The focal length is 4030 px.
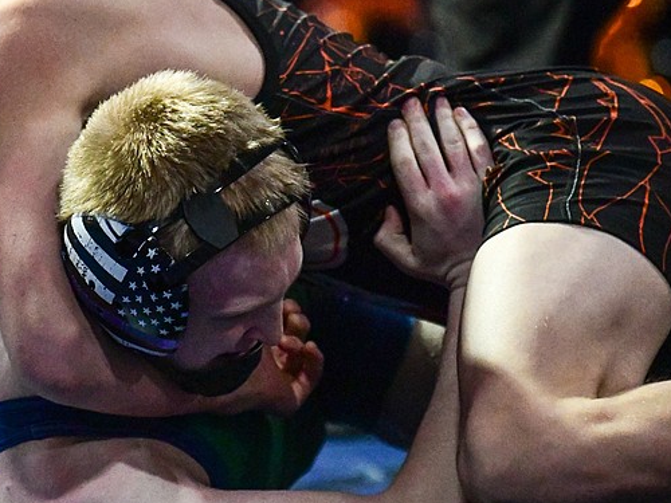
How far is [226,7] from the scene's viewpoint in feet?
17.6

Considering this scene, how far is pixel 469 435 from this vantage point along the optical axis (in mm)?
4860

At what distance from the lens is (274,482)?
5.43 metres

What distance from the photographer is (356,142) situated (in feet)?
17.6

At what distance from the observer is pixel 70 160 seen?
15.7 feet

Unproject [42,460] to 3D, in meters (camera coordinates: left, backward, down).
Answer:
(0.36, -4.92, 0.26)

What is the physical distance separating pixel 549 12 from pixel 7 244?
8.00ft

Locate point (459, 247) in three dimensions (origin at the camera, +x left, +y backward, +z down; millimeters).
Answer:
(-162, -5276, -5)

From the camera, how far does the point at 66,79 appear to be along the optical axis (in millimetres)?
4940

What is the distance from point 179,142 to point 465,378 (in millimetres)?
510

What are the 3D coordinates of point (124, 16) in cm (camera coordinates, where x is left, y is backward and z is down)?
(27, -506, -30)

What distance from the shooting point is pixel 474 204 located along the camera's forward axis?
528 cm

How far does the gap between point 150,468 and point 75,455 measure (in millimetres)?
95

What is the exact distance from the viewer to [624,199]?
5.12 meters

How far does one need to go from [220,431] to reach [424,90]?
2.01ft

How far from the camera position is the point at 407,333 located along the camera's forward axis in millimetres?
5870

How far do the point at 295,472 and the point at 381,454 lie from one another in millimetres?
1512

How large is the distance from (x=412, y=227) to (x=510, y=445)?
634mm
